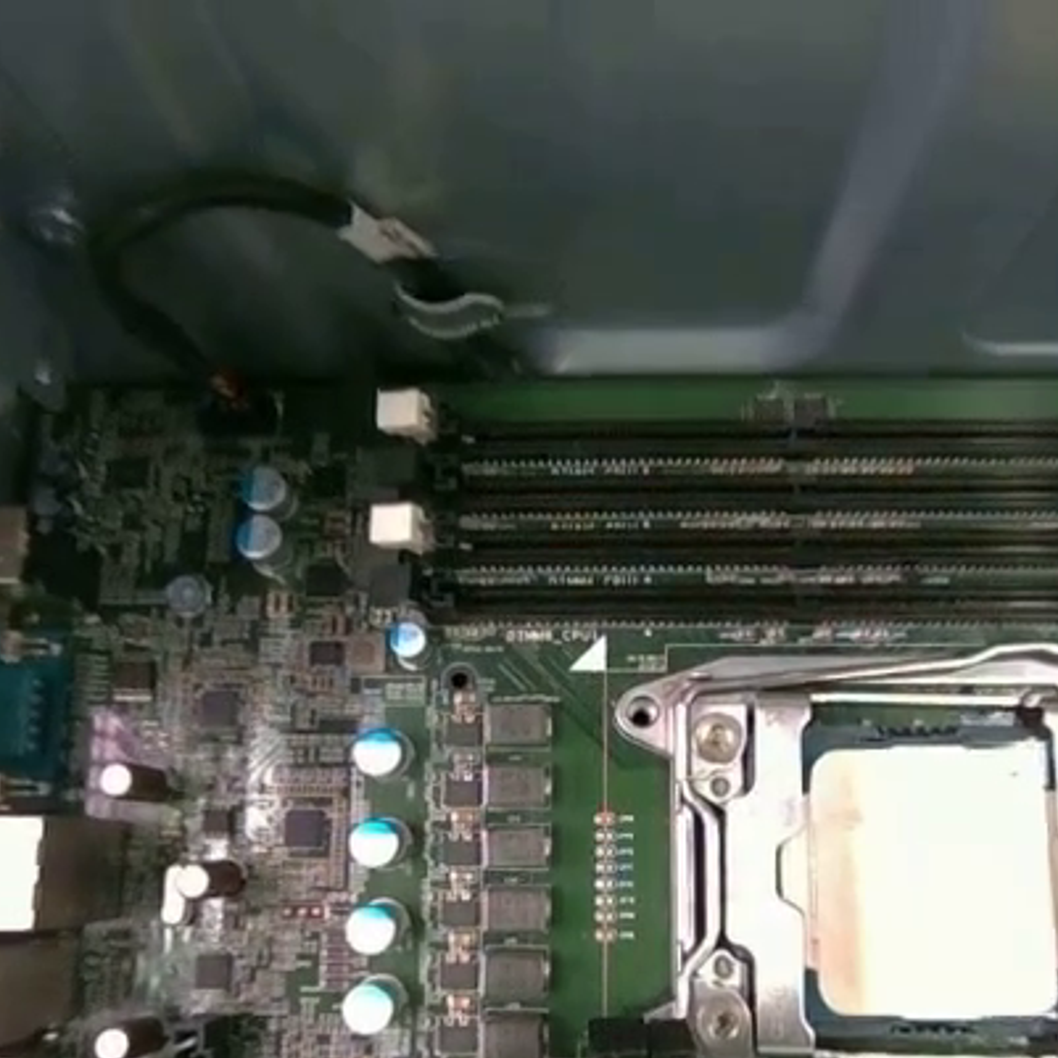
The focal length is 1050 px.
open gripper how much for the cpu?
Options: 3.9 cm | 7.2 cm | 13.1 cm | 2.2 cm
3.9 cm
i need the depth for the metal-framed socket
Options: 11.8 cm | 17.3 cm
17.3 cm
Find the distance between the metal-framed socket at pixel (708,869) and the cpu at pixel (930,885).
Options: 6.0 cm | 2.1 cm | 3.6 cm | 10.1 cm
3.6 cm
